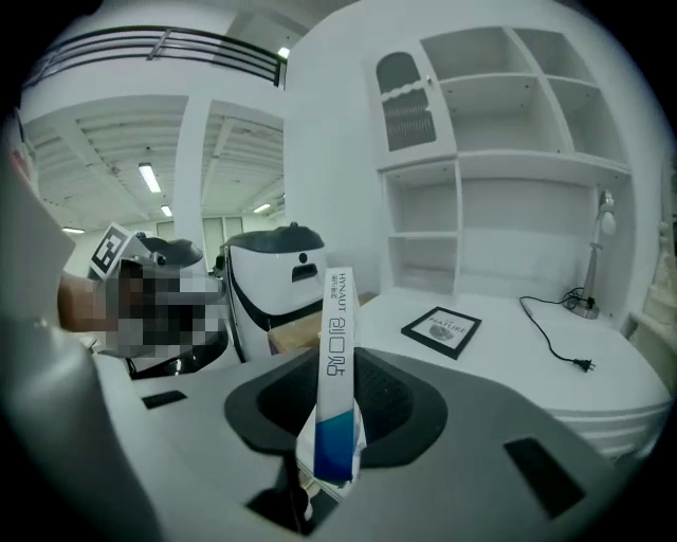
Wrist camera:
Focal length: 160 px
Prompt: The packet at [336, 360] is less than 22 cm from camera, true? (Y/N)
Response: Y

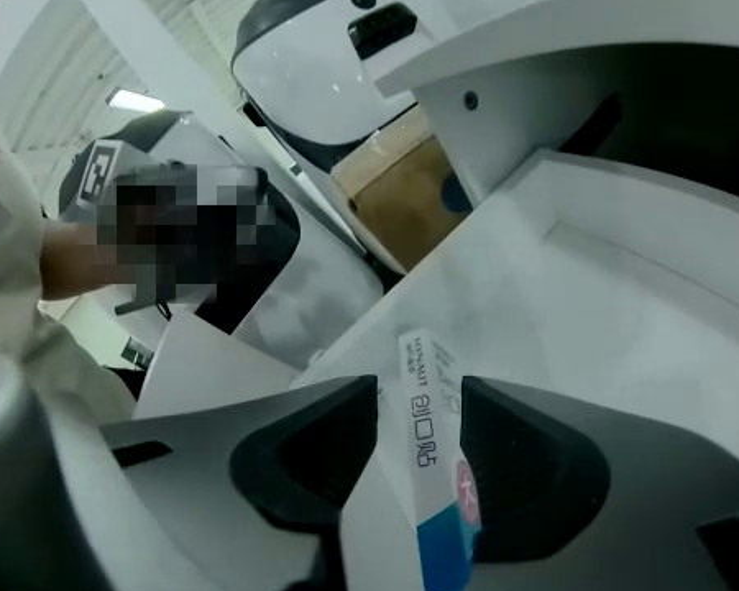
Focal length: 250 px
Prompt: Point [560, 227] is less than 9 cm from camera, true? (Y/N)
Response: N

